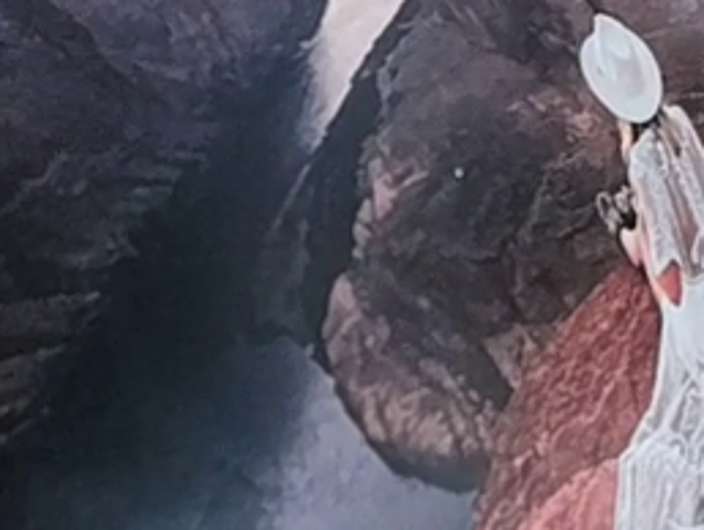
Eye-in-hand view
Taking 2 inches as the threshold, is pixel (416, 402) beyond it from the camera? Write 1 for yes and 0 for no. 1
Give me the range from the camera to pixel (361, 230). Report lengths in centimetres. 13.0 centimetres
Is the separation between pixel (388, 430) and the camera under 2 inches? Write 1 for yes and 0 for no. 0
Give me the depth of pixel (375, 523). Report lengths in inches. 4.9 inches
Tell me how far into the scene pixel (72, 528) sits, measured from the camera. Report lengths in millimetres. 99 millimetres
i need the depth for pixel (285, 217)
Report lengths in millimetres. 123 millimetres
